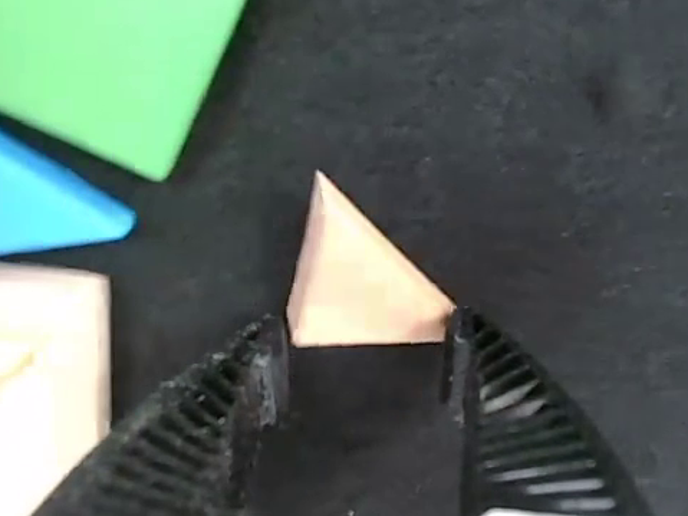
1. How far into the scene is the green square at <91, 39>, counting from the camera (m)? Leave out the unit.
0.10
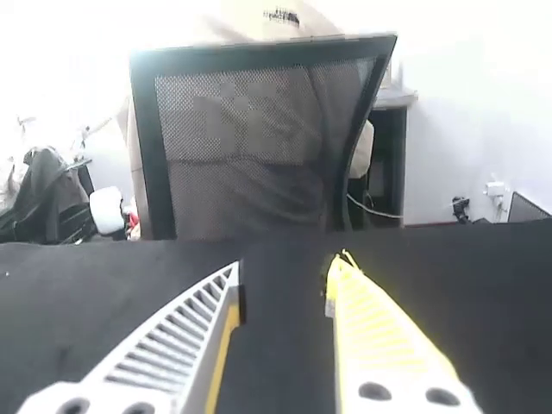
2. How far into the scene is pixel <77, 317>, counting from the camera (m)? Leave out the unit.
0.38
